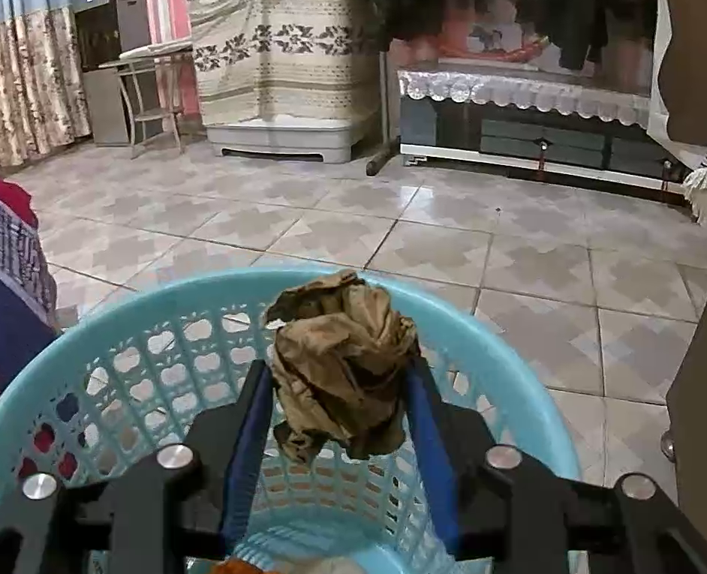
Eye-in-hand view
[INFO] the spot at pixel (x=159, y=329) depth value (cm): 25
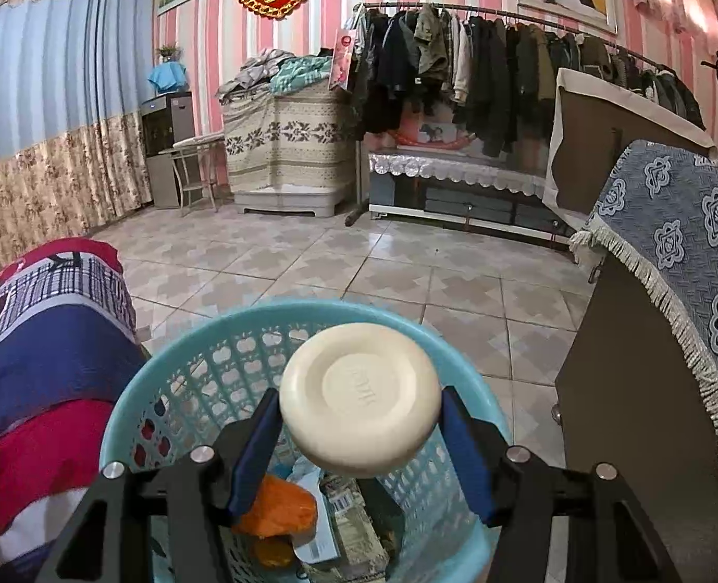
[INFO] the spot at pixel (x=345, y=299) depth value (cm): 118
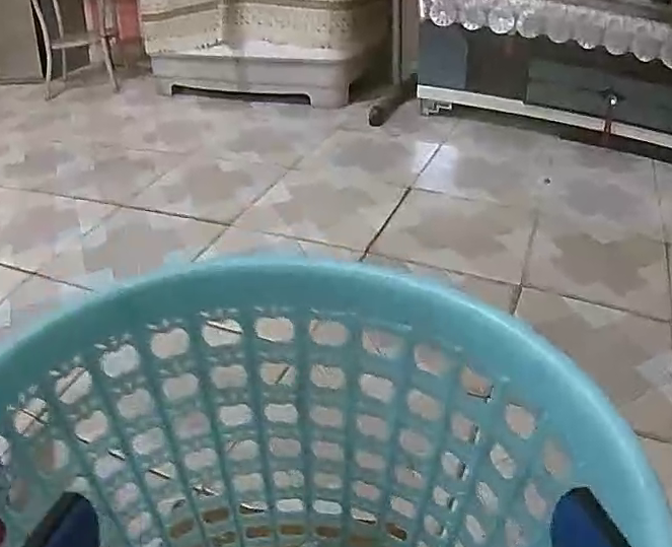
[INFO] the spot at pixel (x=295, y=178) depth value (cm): 149
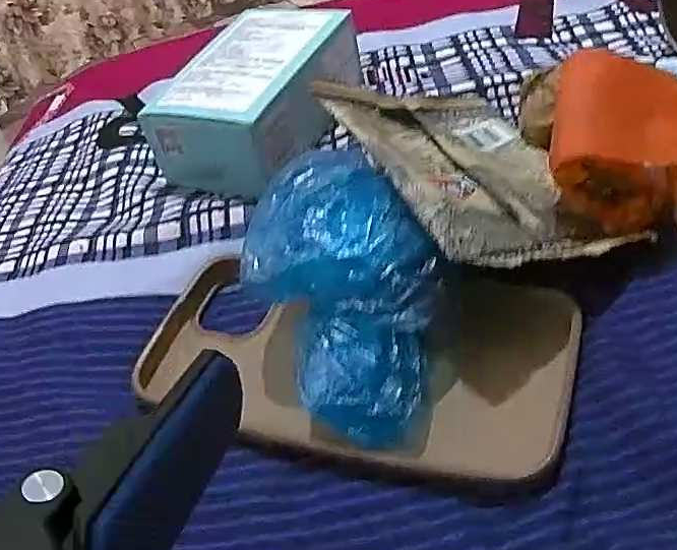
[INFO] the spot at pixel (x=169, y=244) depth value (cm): 28
